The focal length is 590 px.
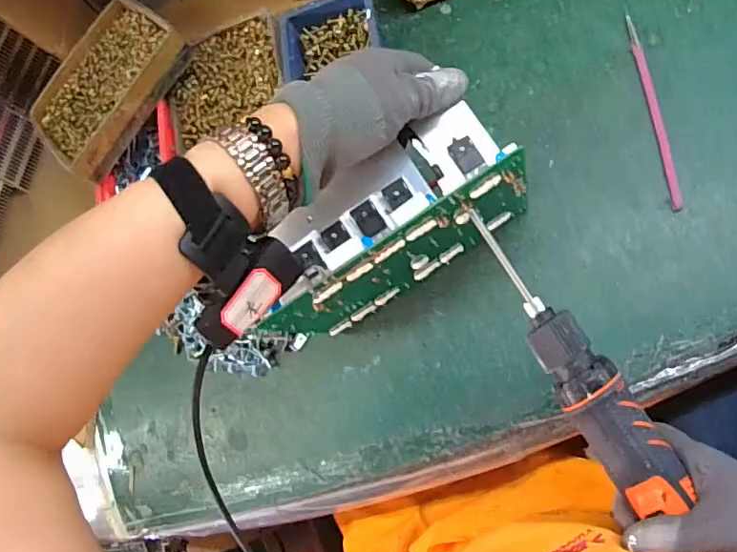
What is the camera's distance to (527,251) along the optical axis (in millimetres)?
462

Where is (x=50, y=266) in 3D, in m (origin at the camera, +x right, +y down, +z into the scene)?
(-0.140, 0.001, 0.229)

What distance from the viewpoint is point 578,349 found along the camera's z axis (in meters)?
0.322

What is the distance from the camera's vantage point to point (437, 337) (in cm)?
47.1

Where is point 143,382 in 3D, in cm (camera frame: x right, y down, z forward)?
(-22.9, 11.1, 55.8)

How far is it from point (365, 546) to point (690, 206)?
1.506 ft

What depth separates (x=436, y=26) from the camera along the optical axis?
52.8cm

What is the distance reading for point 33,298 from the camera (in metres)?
0.222

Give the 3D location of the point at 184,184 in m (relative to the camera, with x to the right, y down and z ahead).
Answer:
(-0.091, -0.042, 0.277)

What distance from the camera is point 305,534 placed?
850 millimetres

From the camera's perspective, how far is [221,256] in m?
0.281

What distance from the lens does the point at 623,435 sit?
0.302 m

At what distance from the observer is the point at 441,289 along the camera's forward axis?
1.564ft
